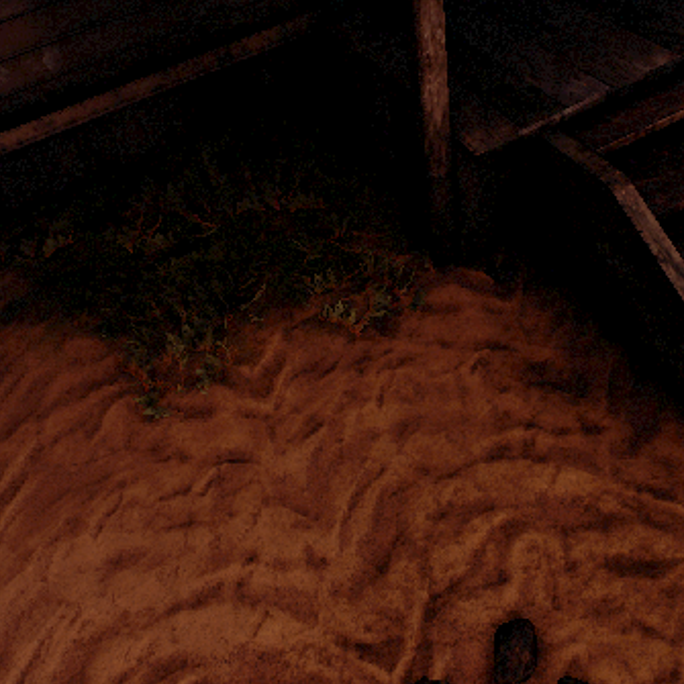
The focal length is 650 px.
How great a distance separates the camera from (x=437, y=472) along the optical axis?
3.13m

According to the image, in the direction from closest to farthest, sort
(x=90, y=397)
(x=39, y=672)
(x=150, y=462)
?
(x=39, y=672), (x=150, y=462), (x=90, y=397)

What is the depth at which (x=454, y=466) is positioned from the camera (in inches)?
124

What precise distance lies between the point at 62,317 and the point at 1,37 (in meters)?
1.69

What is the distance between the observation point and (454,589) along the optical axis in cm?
288

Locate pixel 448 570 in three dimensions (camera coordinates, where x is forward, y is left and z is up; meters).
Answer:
(2.90, -0.42, -0.89)

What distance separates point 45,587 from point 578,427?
2.48 meters

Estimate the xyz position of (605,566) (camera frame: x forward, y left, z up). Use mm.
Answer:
(2929, -1051, -866)

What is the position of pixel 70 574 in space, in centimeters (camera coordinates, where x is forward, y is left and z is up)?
(293, 117, -96)

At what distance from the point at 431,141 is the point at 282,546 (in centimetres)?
193

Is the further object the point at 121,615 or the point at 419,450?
the point at 419,450

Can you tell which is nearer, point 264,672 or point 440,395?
point 264,672

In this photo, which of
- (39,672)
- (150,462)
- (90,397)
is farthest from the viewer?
(90,397)

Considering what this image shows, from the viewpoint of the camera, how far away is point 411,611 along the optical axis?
2.82 metres

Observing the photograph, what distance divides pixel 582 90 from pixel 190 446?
2.59 m

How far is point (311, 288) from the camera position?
367cm

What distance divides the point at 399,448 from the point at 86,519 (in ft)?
4.76

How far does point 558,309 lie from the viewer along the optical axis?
3606mm

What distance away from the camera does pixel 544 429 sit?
3240 mm

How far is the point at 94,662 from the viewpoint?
275cm

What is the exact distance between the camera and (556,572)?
2.93 m

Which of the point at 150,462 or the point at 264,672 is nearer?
the point at 264,672

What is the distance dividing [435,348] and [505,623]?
1248 mm
